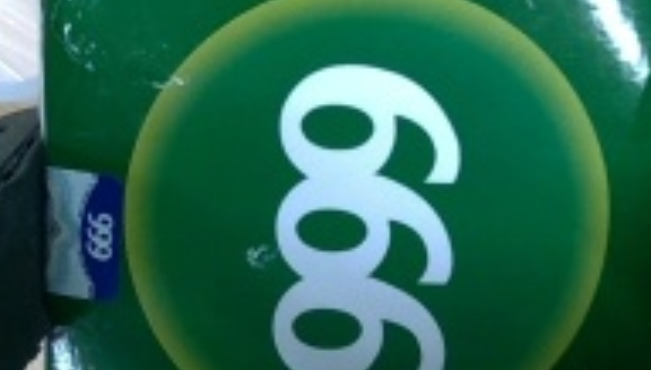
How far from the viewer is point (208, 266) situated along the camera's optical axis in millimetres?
87

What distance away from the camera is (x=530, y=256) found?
0.288 ft

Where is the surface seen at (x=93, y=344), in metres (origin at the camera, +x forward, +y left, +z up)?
(0.089, 0.028, -0.019)

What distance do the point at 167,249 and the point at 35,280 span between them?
16 mm

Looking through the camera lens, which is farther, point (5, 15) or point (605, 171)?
point (5, 15)

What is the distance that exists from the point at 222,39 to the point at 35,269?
3.4 cm

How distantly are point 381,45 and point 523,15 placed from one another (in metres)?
0.02

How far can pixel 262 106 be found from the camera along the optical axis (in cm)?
8.3

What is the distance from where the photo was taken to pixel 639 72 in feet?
0.27

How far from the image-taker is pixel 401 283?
0.09m

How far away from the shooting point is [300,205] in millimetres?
85

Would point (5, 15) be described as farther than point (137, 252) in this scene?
Yes

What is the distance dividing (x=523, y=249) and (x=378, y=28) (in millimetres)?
31

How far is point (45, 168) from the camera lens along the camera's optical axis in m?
0.09

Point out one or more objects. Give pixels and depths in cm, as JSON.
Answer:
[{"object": "green box", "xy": [361, 185], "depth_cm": 8.5}]

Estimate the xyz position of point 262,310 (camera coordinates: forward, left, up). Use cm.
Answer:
(8.8, 0.7, -1.5)

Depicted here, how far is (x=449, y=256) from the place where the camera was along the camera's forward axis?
8.7 cm
